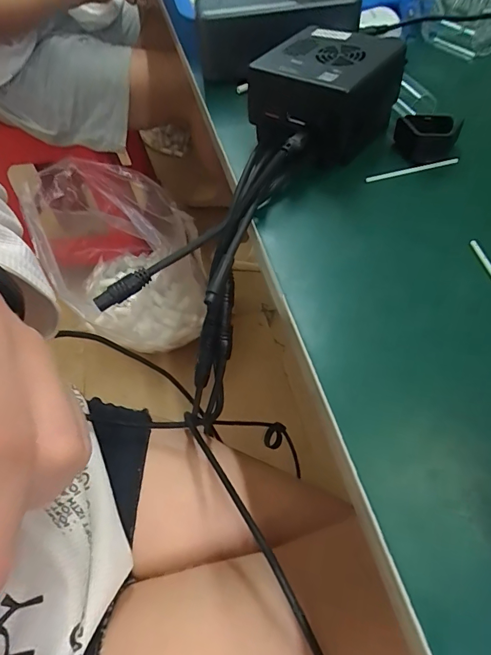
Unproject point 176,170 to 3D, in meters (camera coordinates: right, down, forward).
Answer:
(-0.263, -0.599, 1.544)

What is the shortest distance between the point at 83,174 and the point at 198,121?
0.260 meters

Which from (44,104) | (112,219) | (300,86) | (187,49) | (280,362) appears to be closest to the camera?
(300,86)

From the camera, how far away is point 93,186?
2.781ft

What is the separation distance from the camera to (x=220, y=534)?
12.52 inches

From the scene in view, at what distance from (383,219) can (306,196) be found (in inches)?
2.19

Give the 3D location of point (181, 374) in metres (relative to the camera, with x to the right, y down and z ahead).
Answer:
(-0.161, 0.117, 1.013)

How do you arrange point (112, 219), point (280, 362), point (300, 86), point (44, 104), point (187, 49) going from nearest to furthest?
point (300, 86) → point (187, 49) → point (44, 104) → point (112, 219) → point (280, 362)

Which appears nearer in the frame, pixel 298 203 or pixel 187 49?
pixel 298 203

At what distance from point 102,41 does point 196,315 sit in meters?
0.572

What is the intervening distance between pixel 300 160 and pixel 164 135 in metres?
1.431

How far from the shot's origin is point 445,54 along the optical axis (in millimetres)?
354

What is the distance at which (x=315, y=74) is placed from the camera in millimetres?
238

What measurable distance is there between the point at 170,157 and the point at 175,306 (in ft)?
2.666

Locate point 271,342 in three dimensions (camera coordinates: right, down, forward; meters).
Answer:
(0.070, 0.040, 1.072)

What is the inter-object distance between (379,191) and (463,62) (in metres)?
0.208

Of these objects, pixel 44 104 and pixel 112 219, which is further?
pixel 112 219

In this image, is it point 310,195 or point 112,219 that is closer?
point 310,195

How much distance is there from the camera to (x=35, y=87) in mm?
762

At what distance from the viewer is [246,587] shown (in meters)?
0.265

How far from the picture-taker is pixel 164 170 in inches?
62.15

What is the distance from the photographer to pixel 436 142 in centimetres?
24.4

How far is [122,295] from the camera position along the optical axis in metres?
0.224
